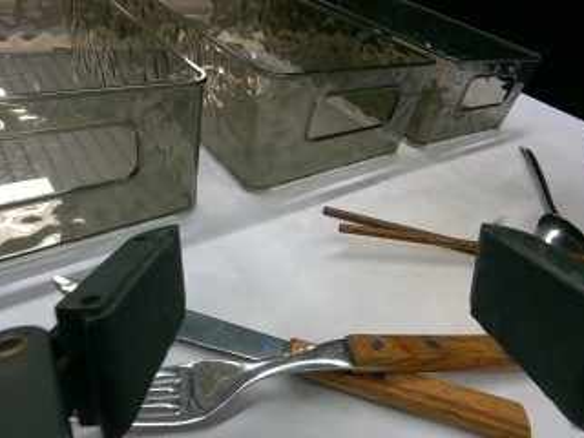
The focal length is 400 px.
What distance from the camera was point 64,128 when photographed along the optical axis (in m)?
0.15

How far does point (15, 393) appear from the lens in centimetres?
5.0

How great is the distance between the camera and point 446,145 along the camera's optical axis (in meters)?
0.36

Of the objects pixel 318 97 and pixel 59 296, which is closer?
pixel 59 296

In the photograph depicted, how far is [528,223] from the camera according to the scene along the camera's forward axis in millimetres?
284

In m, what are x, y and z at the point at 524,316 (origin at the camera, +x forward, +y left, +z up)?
(0.078, -0.047, -0.020)

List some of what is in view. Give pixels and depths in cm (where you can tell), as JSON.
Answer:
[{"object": "fork", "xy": [276, 371], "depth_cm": 14.7}, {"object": "bins", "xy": [48, 137]}]

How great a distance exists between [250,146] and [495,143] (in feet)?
0.92

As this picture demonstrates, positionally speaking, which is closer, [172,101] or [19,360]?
[19,360]

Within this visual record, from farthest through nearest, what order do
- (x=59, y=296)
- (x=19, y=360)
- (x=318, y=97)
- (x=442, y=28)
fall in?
(x=442, y=28) → (x=318, y=97) → (x=59, y=296) → (x=19, y=360)

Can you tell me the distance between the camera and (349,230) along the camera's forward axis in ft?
0.76

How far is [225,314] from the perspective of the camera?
17.4cm

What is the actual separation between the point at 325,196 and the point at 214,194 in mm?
72

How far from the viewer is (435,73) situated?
12.13 inches

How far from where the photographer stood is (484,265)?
0.294 ft

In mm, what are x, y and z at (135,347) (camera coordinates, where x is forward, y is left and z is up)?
(72, 28, -23)

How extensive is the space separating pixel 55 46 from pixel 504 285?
414 mm

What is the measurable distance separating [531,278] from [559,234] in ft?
0.79
